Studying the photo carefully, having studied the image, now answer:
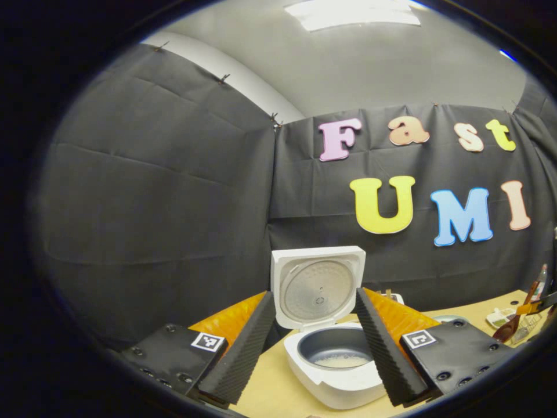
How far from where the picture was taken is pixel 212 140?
0.94 metres

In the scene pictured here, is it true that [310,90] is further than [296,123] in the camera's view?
Yes

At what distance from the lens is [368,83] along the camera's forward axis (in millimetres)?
1784

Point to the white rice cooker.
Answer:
(339, 377)

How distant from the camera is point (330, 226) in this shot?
1.01 metres

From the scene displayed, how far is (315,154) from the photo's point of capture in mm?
1202

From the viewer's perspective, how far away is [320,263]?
1.461 feet

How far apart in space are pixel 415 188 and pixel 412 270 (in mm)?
498

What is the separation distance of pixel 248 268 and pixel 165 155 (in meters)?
0.82

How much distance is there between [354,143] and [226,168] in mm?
812

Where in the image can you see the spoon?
(505, 331)

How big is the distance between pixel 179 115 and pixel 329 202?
101.2cm

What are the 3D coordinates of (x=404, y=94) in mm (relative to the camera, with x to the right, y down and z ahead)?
(1691, -1915, 1701)

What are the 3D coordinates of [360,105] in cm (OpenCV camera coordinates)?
(123.0, -191.6, 233.9)

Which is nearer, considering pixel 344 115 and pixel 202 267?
pixel 202 267

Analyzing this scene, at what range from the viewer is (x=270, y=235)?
1227mm

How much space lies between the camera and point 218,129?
3.170 feet

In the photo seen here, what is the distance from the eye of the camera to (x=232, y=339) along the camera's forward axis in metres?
0.07

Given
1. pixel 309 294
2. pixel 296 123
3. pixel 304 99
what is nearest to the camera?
pixel 309 294
